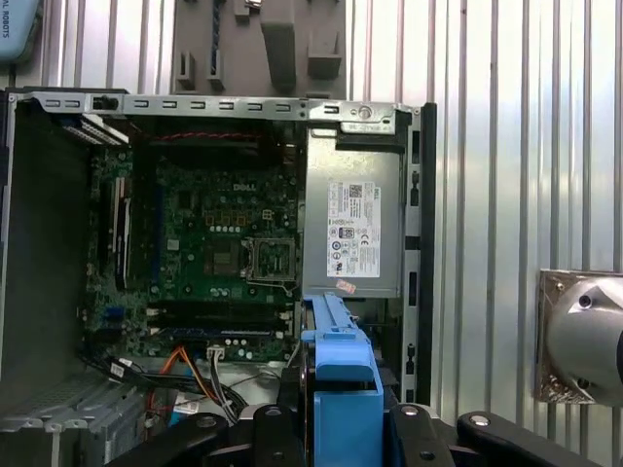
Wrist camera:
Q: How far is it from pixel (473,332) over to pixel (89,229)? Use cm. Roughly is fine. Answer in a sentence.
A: The distance of pixel (473,332) from pixel (89,229) is about 48 cm.
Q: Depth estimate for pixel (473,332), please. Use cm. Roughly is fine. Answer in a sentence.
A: From the viewpoint of this photo, pixel (473,332) is 47 cm away.
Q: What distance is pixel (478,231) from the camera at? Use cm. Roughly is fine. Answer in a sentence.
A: Pixel (478,231) appears at a camera distance of 47 cm.
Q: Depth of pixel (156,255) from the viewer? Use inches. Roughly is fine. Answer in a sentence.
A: The z-distance from the camera to pixel (156,255) is 17 in.
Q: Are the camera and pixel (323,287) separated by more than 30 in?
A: No
